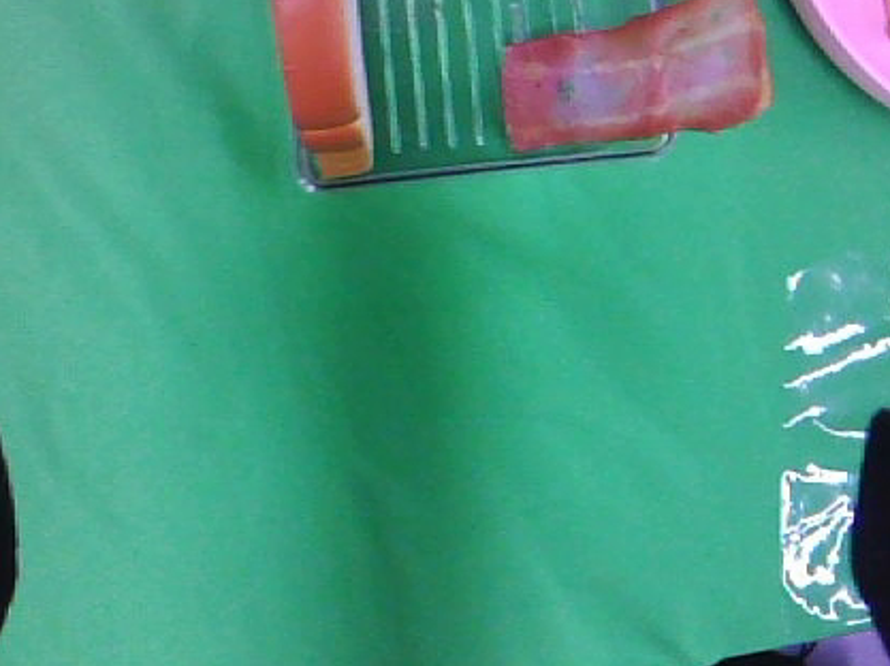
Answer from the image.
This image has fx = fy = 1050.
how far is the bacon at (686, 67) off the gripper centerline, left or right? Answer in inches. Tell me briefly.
About 3.4 inches to the right.
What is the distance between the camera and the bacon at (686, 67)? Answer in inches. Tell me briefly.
13.7 inches, roughly.
